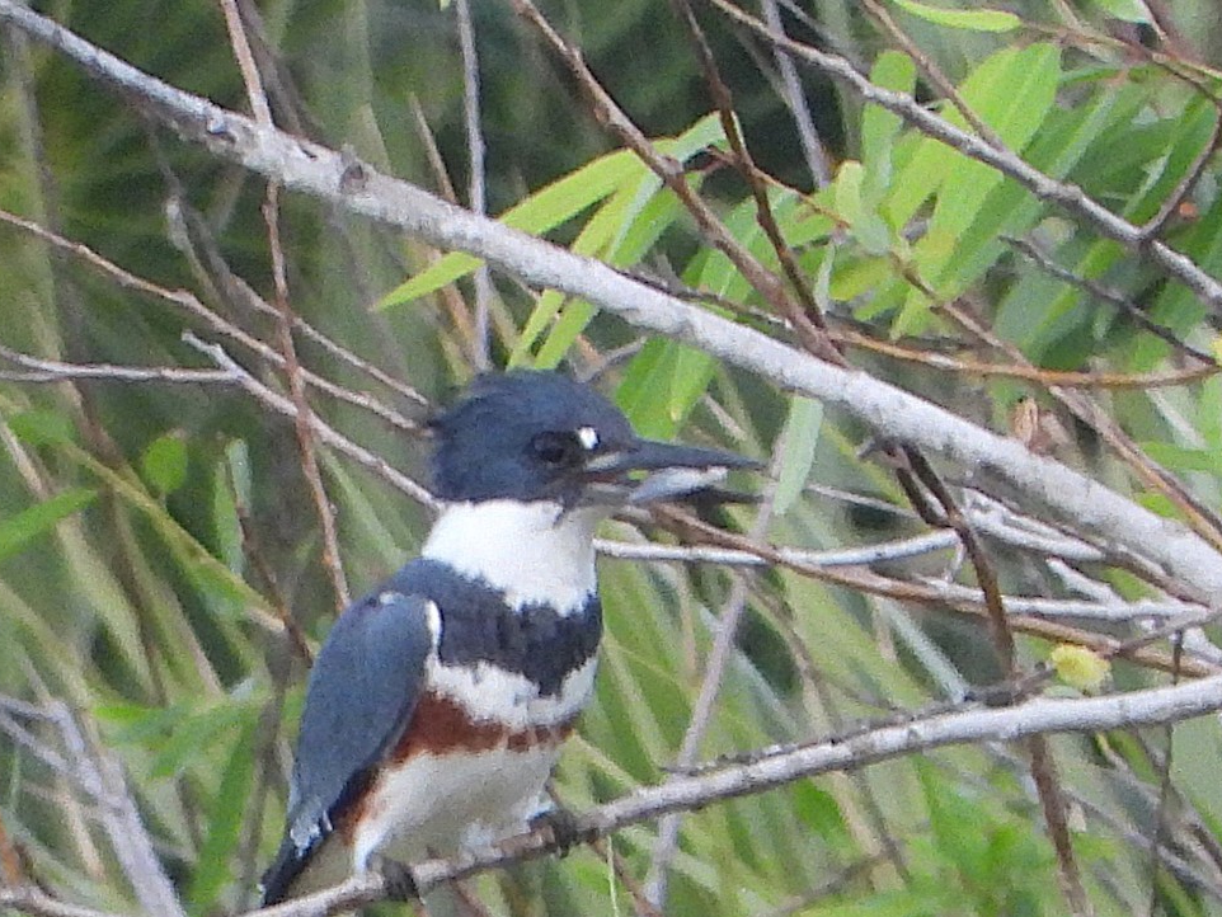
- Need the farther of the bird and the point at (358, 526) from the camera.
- The farther one is the point at (358, 526).
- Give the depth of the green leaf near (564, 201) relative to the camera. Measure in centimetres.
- Its depth is about 103.8 cm.
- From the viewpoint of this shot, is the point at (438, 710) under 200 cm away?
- Yes.
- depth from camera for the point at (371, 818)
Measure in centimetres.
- Somewhere near 117.2 cm.
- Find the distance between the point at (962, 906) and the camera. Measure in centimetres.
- 107.5 cm, roughly.
